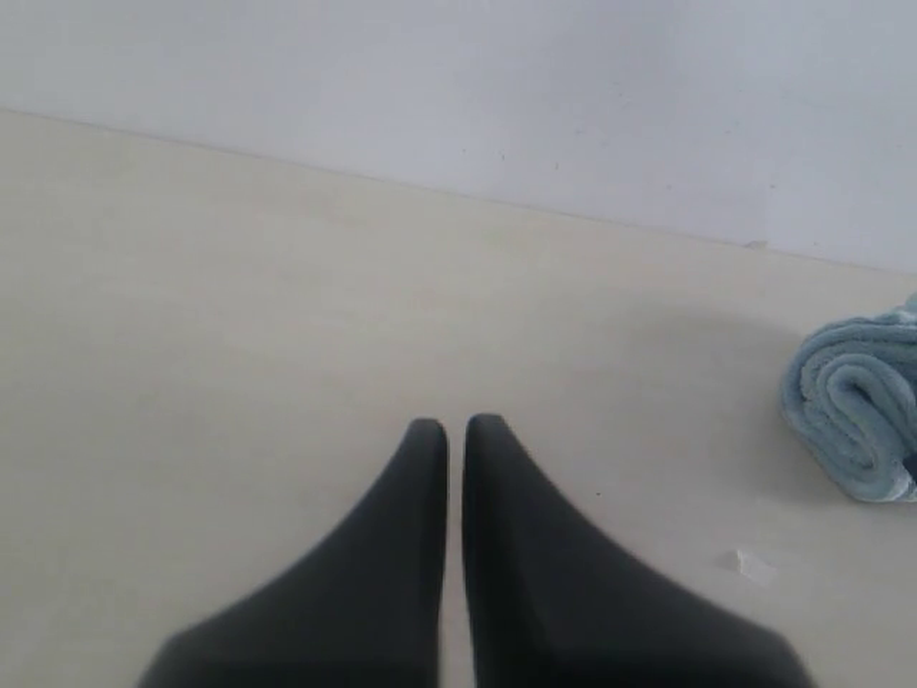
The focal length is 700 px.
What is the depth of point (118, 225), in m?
0.50
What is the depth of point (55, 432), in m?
0.34
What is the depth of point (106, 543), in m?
0.29
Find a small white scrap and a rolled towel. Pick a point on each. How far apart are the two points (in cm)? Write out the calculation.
Small white scrap: pixel (752, 564), depth ≈ 35.1 cm
Rolled towel: pixel (853, 409), depth ≈ 38.0 cm
Gap in the image plane ≈ 9.8 cm
Depth gap = 38.0 - 35.1 = 2.9 cm
Straight-line distance = √(gap in the image plane² + depth gap²) = √(9.8² + 2.9²) = 10.2 cm
